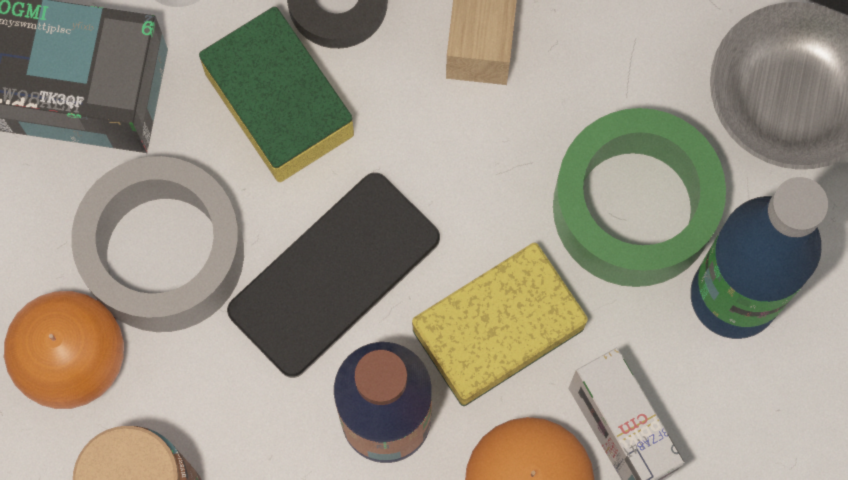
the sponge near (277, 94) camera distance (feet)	4.2
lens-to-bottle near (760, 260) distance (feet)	3.7
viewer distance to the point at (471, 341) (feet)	4.1
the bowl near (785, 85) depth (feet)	4.3
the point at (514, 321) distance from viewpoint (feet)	4.1
